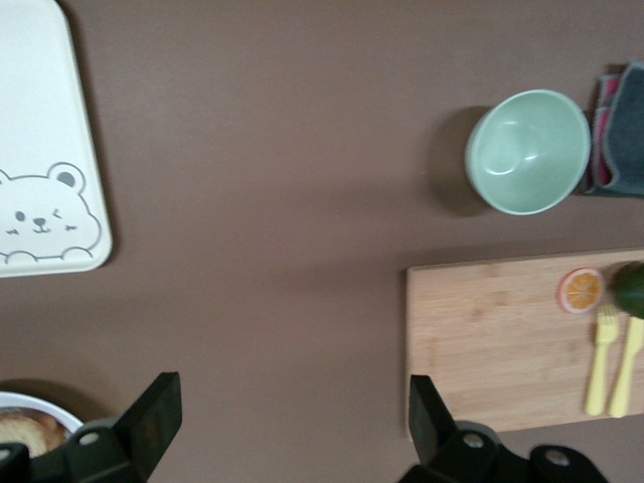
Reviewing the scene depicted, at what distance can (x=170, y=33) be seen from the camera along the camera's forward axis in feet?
1.23

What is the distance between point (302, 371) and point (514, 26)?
1.478 ft

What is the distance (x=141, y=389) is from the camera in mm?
463

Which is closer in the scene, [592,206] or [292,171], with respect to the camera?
[292,171]

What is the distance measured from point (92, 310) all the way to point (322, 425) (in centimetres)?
31.0

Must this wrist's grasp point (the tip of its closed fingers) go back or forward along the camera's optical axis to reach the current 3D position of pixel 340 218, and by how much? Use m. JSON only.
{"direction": "forward", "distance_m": 0.271}

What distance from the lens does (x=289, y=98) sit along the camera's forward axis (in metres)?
0.40

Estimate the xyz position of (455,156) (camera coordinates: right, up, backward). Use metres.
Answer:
(0.145, 0.096, -0.429)

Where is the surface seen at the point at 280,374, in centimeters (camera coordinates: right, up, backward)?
(-5.4, -16.1, -47.4)

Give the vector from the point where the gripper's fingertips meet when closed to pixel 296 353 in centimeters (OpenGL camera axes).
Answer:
(-2.3, -7.4, -30.6)

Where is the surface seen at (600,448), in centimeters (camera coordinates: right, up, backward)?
(39.1, -29.1, -54.8)

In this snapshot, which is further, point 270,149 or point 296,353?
point 296,353

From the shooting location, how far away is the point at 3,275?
40.9 cm

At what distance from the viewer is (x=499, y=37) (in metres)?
0.40

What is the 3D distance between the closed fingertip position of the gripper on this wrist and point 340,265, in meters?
0.29

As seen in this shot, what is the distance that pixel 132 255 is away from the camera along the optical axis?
1.388ft

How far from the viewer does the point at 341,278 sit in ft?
1.48

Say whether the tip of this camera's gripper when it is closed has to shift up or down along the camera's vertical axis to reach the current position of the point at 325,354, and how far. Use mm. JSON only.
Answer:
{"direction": "down", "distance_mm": 76}

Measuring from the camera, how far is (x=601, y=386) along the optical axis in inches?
19.85

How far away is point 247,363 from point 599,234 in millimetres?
454

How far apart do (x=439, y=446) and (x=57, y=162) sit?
1.418 feet

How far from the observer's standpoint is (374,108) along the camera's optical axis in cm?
40.9

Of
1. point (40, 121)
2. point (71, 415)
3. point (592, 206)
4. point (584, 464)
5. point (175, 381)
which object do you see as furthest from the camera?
point (592, 206)

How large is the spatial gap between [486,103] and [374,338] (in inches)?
11.65

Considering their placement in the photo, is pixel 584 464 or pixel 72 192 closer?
pixel 584 464

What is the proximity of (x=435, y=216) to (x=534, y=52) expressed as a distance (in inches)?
7.90

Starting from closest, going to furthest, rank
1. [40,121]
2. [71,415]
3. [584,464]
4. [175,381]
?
[584,464] < [175,381] < [40,121] < [71,415]
